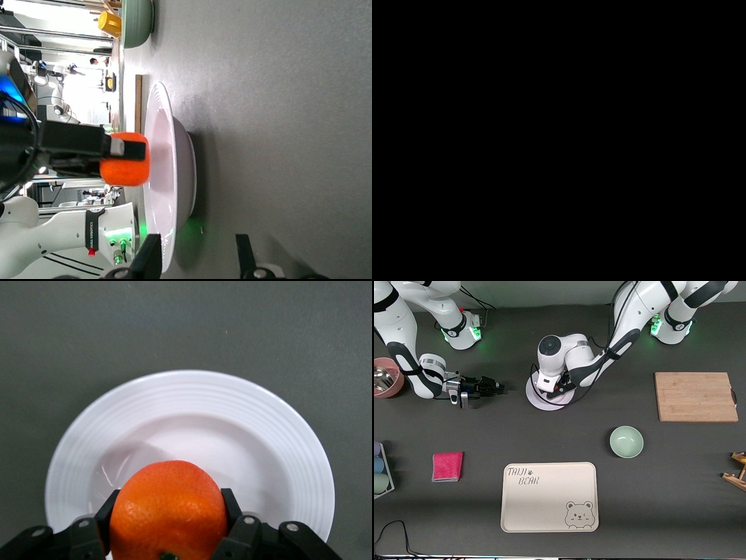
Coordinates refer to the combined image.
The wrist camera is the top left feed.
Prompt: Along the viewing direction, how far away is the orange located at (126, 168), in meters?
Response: 0.354

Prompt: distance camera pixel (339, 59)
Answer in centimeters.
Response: 12.0

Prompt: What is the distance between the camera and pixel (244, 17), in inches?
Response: 8.2

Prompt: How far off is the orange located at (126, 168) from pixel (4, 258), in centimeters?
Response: 64.8

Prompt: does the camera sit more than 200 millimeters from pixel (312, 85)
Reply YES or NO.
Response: NO

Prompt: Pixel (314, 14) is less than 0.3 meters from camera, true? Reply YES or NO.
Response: YES

